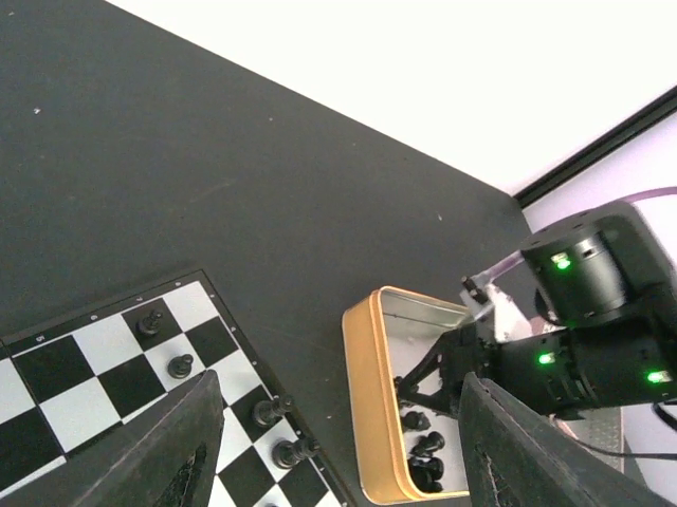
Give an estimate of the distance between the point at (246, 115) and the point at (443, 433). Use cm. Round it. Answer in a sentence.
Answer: Measured point to point, the point at (246, 115) and the point at (443, 433) are 42cm apart.
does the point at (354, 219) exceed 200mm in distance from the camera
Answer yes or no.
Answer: Yes.
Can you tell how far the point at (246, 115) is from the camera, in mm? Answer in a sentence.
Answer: Seen from the camera, the point at (246, 115) lies at a depth of 495mm.
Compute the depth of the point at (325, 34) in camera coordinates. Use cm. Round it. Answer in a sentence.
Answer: From where the picture was taken, the point at (325, 34) is about 55cm away.
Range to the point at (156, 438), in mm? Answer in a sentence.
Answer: The range from the camera to the point at (156, 438) is 65mm.
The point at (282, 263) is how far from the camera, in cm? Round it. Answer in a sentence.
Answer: The point at (282, 263) is at a depth of 41cm.
